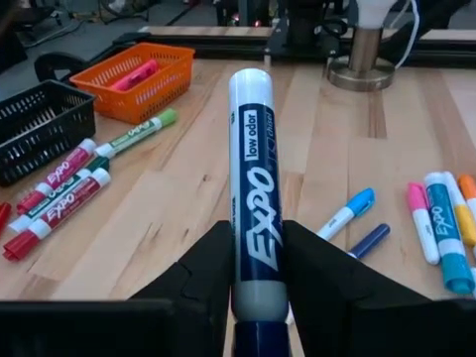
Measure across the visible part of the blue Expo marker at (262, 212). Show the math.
Actual span ≈ 1.5 cm
Edge pixels: (231, 213), (280, 212)
Apparent span = √((280 − 231)² + (213 − 212)²) = 49 px
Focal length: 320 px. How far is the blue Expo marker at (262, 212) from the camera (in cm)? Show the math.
Depth = focal length × actual span / apparent span = 320 × 1.5 / 49 = 9.8 cm
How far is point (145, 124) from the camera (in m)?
0.409
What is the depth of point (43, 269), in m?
0.275
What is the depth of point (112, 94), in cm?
41.4
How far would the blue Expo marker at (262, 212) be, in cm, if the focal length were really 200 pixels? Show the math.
Depth = focal length × actual span / apparent span = 200 × 1.5 / 49 = 6.1 cm
